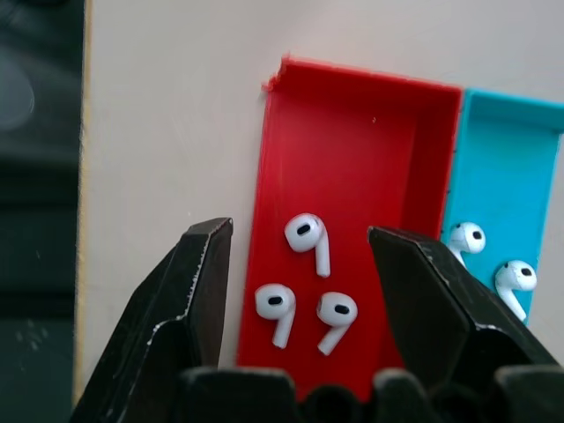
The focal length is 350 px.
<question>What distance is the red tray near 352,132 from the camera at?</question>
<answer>around 14.9 cm</answer>
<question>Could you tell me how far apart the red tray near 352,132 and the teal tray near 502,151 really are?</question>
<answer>around 7.0 cm</answer>
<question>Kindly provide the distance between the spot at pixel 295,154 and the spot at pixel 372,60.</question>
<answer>around 5.2 cm</answer>
